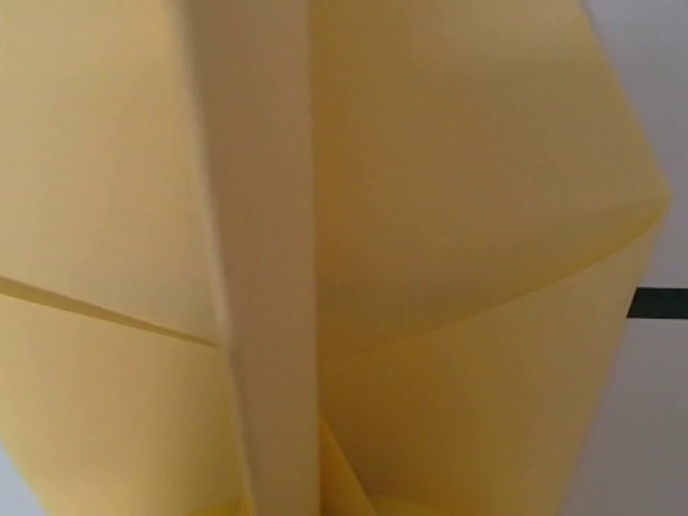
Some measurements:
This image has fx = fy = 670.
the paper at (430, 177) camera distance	0.088 meters
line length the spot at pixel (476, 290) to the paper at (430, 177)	0.016 meters
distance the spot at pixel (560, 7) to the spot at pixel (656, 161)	0.023 meters
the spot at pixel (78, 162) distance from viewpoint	0.091 meters
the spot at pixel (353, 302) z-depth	0.089 meters
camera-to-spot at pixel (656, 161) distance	0.088 meters
